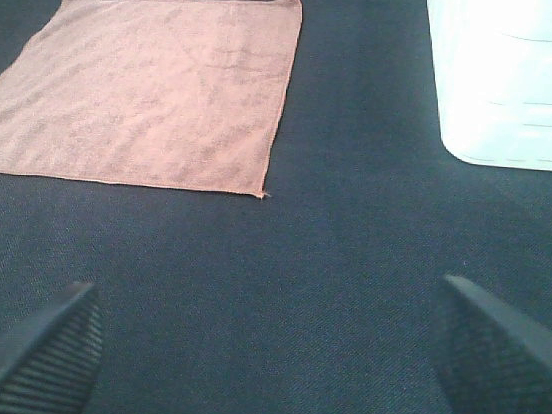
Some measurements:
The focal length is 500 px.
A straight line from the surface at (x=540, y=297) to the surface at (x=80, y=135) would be 43.1 cm long.
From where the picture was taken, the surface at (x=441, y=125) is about 48.8 cm away.
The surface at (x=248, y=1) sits 63.9 cm from the camera.
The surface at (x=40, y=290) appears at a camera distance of 39.1 cm.
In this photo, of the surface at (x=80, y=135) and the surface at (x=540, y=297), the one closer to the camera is the surface at (x=540, y=297).
